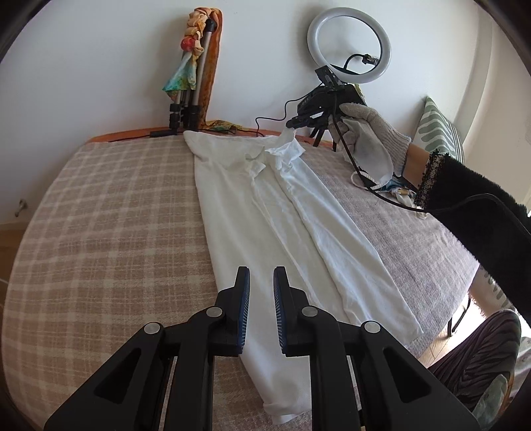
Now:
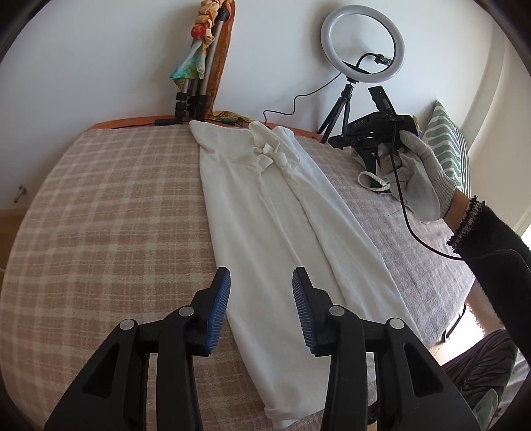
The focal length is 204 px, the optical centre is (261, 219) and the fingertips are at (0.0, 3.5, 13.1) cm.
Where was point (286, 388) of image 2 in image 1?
[284, 383]
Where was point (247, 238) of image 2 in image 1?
[242, 240]
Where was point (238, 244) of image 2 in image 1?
[233, 246]
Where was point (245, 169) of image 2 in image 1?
[238, 175]
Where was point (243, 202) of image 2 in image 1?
[237, 206]
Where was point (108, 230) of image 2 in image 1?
[108, 238]
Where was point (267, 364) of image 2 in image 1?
[265, 360]
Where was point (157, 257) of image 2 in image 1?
[156, 261]
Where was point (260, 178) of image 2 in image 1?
[253, 183]
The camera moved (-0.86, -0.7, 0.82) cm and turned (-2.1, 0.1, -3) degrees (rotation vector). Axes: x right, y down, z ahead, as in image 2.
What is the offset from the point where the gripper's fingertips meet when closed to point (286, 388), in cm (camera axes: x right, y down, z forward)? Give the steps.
Same point in image 1: (284, 383)
Lens distortion: too large to triangulate
Depth by eye: about 13.0 cm
Right of the camera: about 2.1 cm
Down from the camera: about 14.6 cm
Offset = (right, down, depth) - fingertips = (2.1, 14.6, 13.0) - (0.0, 3.5, 13.1) = (2.1, 11.1, -0.1) cm
If I closed now, would that point be between the fingertips? no
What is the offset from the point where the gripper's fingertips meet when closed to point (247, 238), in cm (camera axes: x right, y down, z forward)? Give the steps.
Same point in image 1: (242, 240)
Lens distortion: small
Corrected for the turn = (242, 240) rotated by (2.1, -0.1, 3) degrees = (241, 231)
Shift in y = 231 - 238 = -7 px, too small to triangulate
Depth by eye: about 23.2 cm
Right of the camera = (x - centre x) * depth / focal length = (247 - 261) * 23.2 / 204 = -1.6 cm
Down from the camera = (y - centre y) * depth / focal length = (238 - 219) * 23.2 / 204 = 2.2 cm
Offset = (right, down, depth) - fingertips = (-1.6, 2.2, 23.2) - (0.0, 3.5, 13.1) = (-1.6, -1.3, 10.1) cm
If I closed now, would that point be between the fingertips? no
